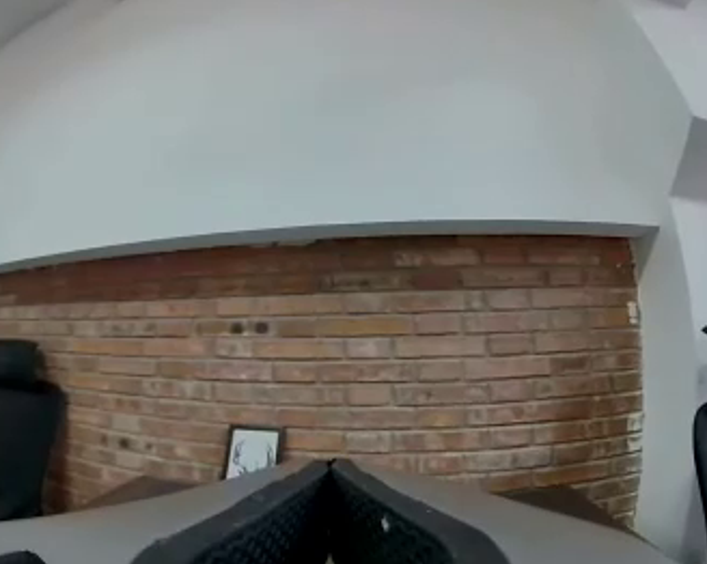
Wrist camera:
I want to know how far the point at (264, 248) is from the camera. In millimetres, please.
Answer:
The camera is 870 mm from the point at (264, 248).
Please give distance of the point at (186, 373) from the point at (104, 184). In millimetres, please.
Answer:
They're about 632 mm apart.
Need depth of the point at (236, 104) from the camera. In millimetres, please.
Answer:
824 mm, roughly.
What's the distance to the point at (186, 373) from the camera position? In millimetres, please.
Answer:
The point at (186, 373) sits about 810 mm away.
